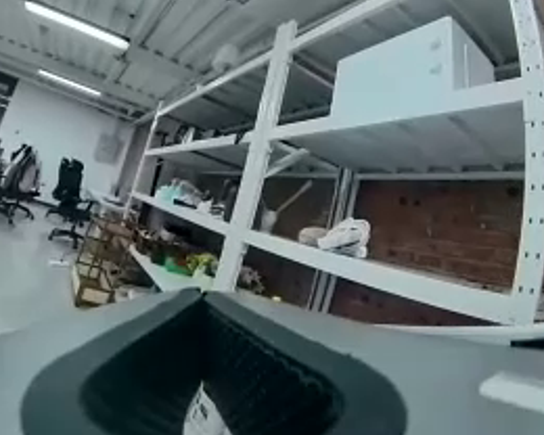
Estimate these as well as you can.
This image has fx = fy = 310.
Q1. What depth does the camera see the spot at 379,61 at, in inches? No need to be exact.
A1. Somewhere near 37 in.

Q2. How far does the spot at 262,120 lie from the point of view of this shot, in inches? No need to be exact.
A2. About 52 in from the camera.

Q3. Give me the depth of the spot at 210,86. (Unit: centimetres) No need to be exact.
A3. Somewhere near 191 cm.

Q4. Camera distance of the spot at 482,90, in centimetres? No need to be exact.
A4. 65 cm, roughly.

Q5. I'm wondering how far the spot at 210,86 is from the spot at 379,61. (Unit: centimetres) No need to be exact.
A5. I'd say 129 cm.

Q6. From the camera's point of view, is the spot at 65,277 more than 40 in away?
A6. Yes

